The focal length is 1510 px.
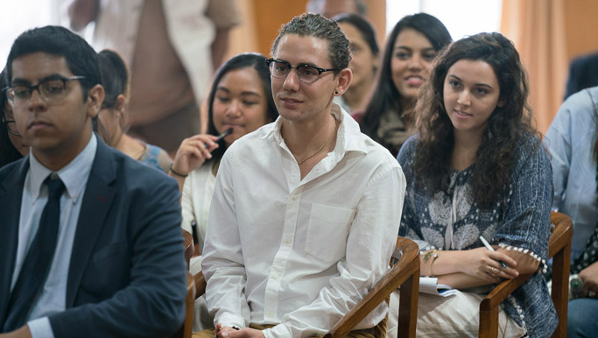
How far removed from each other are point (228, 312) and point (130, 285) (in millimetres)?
971

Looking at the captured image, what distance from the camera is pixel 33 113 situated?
115 inches

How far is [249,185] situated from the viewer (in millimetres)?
4110

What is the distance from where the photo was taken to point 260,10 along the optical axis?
10147 millimetres

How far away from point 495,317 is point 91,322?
162cm

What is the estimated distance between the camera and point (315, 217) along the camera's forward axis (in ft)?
13.0

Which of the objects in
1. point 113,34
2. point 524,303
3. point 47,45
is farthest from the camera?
point 113,34

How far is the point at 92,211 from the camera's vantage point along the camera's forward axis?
118 inches

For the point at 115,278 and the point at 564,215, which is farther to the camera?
the point at 564,215

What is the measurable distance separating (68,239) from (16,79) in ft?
1.11

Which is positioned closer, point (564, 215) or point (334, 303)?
point (334, 303)

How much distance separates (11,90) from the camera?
2985mm

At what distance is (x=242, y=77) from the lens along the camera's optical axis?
566 cm

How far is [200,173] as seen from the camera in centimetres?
562

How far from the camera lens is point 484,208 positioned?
15.5 ft

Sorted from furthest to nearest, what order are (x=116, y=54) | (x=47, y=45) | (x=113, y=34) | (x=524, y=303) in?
1. (x=113, y=34)
2. (x=116, y=54)
3. (x=524, y=303)
4. (x=47, y=45)

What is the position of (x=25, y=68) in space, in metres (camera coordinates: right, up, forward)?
(-0.53, 0.19, 2.93)

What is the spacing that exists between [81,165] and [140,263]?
0.25 meters

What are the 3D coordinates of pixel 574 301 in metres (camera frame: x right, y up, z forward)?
(0.94, -0.45, 5.14)

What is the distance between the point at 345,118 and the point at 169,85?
213 inches

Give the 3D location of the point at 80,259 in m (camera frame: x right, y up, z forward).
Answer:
(-0.43, -0.18, 2.97)

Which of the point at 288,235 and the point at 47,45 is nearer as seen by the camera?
the point at 47,45

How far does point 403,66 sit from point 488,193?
187 cm
